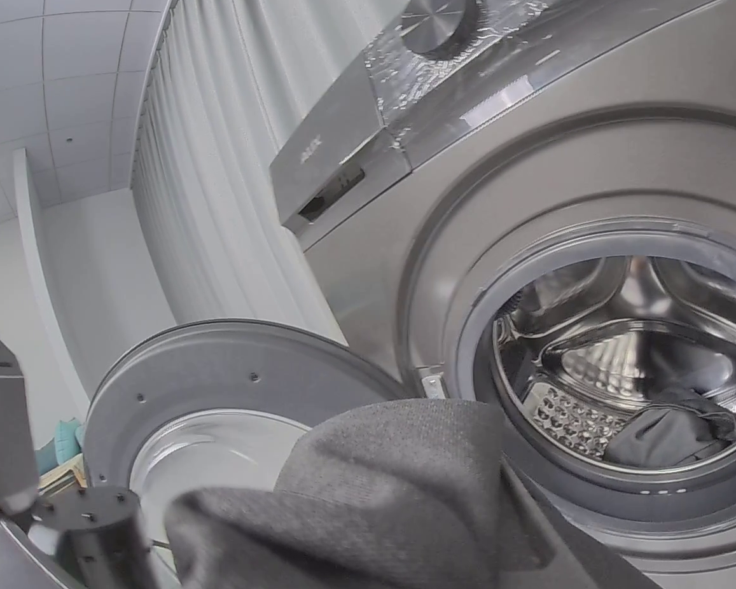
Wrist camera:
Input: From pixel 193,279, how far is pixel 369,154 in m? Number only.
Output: 2.61
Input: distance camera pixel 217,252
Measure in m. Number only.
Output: 1.97
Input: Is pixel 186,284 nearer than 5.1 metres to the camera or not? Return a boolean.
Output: True
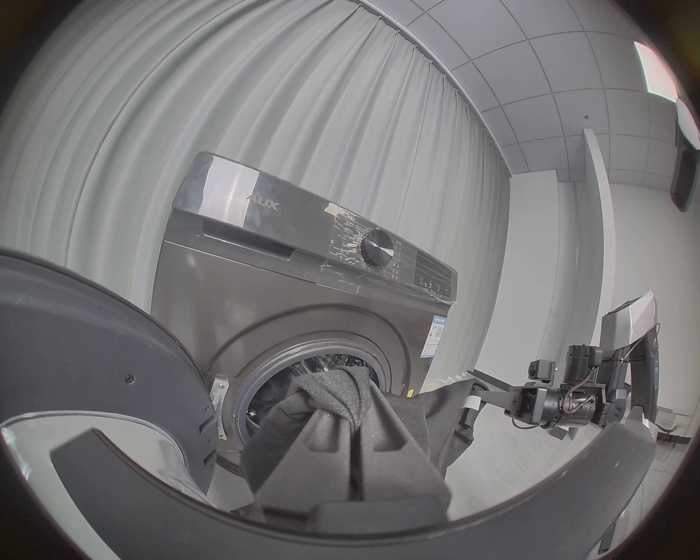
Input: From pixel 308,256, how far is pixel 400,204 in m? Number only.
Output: 0.94
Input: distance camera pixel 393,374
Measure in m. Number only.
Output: 0.41
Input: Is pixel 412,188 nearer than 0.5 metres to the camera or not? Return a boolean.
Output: False
